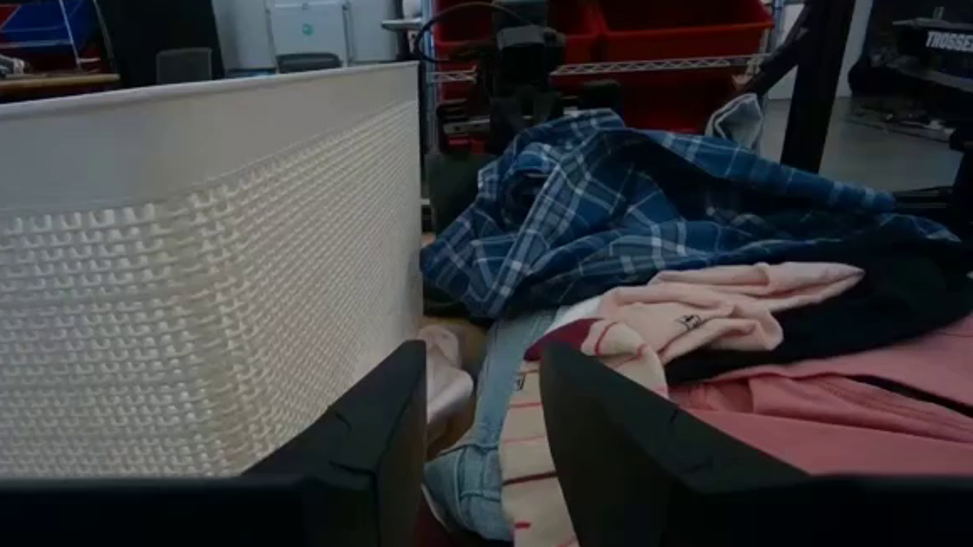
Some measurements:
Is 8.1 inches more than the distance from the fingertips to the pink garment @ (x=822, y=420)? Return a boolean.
true
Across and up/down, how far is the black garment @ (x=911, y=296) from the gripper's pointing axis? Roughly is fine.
right 7 inches / down 1 inch
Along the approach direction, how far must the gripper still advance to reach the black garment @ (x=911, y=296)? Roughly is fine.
4 inches
